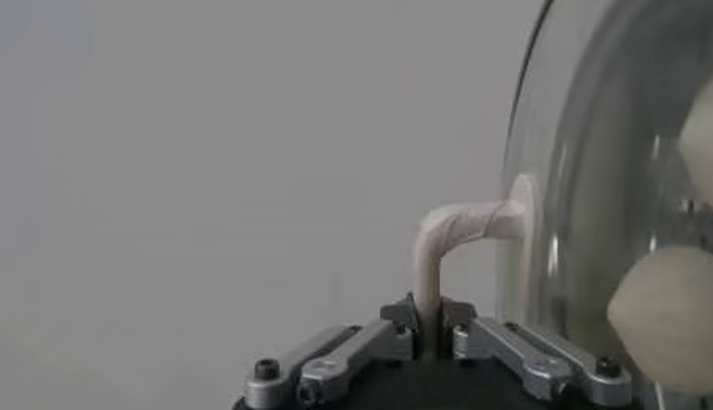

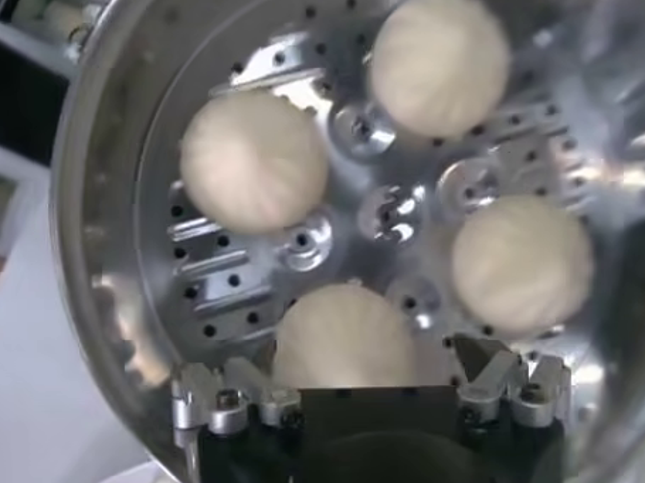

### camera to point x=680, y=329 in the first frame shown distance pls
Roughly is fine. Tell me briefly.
9 inches or so.

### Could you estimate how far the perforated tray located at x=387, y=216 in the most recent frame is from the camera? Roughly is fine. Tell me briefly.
Roughly 10 inches.

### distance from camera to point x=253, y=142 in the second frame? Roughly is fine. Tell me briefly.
Close to 9 inches.

